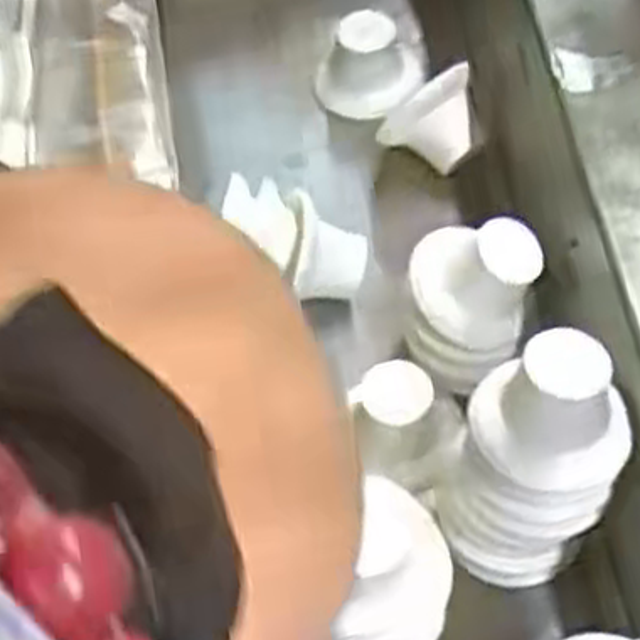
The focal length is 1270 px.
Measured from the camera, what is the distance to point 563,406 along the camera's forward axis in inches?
28.07

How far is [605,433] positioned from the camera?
0.718m

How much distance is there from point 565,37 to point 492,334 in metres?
0.211

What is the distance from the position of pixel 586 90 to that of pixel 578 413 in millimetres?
252

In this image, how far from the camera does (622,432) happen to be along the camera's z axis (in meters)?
0.721

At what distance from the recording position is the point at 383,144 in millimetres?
1035

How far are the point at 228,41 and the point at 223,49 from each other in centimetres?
1.2

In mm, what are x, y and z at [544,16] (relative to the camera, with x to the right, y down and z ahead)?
(162, -218, 897)

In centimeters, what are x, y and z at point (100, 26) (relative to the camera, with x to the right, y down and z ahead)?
(-15.2, -20.5, 89.4)

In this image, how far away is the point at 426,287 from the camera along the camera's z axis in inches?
34.44

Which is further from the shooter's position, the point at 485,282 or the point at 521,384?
the point at 485,282

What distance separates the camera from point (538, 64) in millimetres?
947

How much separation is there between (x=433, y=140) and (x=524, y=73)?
0.308 ft

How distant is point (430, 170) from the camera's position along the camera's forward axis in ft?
3.402

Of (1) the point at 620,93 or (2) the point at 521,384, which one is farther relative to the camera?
(1) the point at 620,93

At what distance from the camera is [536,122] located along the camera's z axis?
95.2cm

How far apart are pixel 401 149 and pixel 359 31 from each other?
10.4cm

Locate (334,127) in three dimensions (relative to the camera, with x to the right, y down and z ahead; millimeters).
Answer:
(13, -163, 1072)

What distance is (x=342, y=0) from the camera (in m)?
1.152

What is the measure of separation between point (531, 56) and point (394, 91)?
0.418 ft
